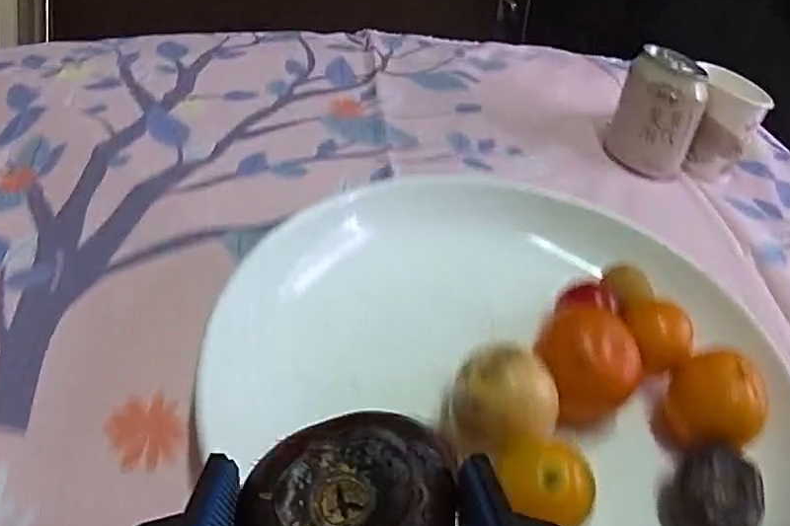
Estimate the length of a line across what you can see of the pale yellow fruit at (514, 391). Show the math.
True size ≈ 3.8 cm
Edges: (447, 407), (554, 382)
Size in the image = √((554 - 447)² + (407 - 382)²) = 110 px
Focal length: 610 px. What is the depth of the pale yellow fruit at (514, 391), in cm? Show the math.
Depth = focal length · true size / size in the image = 610 · 3.8 / 110 = 21.1 cm
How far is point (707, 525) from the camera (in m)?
0.183
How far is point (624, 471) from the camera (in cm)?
21.9
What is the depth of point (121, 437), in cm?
21.5
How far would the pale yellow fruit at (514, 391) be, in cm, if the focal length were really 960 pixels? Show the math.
Depth = focal length · true size / size in the image = 960 · 3.8 / 110 = 33.2 cm
